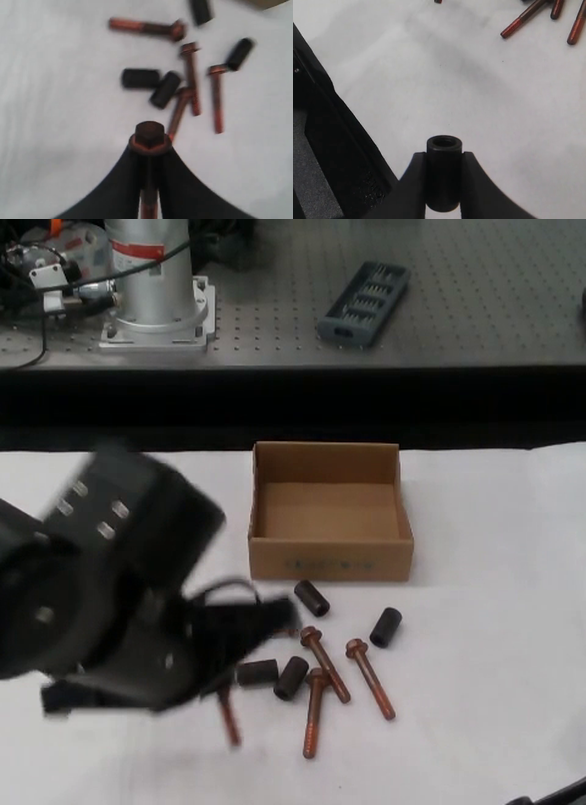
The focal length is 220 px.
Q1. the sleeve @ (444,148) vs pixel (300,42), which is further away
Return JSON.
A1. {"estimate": "pixel (300,42)"}

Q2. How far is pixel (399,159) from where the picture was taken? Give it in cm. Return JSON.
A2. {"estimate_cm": 28.7}

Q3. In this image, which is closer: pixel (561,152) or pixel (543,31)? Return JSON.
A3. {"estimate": "pixel (561,152)"}

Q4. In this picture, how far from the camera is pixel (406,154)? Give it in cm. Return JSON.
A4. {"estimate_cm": 28.4}

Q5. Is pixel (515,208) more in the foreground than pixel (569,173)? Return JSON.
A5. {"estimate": true}

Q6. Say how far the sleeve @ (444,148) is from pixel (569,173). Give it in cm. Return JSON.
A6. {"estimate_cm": 16.7}

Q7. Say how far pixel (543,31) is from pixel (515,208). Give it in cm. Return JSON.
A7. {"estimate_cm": 24.2}

